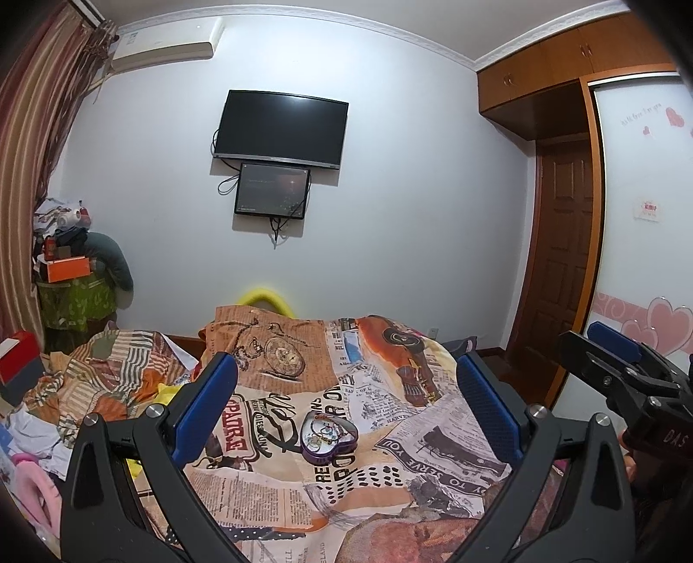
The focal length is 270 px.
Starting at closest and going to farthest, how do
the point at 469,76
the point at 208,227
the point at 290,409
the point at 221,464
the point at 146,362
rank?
the point at 221,464
the point at 290,409
the point at 146,362
the point at 208,227
the point at 469,76

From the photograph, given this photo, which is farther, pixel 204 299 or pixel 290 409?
pixel 204 299

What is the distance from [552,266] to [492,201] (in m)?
0.724

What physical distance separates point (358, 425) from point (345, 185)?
1.364m

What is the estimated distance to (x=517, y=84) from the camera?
3.840 ft

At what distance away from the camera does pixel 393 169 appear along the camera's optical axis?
158.1 centimetres

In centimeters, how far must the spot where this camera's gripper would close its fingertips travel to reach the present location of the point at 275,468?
34.7

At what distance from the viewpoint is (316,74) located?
1.317 meters

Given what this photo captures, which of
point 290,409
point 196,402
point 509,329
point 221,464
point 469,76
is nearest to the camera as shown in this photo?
point 196,402

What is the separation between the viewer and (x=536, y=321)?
177.8 cm

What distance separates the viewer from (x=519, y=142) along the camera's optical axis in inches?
70.82

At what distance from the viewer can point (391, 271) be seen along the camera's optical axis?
67.78 inches

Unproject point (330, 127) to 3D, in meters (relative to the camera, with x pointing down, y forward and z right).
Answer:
(-0.873, 1.363, -0.098)

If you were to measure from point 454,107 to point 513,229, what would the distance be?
3.684 feet

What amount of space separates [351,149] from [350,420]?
1474 mm

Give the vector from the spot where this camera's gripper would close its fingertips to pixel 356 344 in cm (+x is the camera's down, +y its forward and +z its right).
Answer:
(19.7, 79.7, 3.4)

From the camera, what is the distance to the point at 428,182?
1656mm

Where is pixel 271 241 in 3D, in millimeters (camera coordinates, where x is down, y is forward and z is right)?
(-218, 1493, -437)

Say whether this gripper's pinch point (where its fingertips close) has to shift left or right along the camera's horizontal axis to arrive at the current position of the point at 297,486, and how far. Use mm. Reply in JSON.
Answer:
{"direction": "left", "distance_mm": 73}

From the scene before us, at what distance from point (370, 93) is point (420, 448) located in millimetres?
1831

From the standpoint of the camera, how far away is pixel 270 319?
0.868 metres

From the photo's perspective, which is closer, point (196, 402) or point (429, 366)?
point (196, 402)

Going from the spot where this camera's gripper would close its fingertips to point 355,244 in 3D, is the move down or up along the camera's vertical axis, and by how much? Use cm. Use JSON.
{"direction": "up", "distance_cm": 24.4}

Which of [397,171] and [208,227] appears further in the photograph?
[397,171]

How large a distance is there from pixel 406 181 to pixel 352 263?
2.110 ft

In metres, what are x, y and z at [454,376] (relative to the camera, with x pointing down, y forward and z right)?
(0.303, 0.742, 0.332)

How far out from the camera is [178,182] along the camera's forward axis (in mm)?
1267
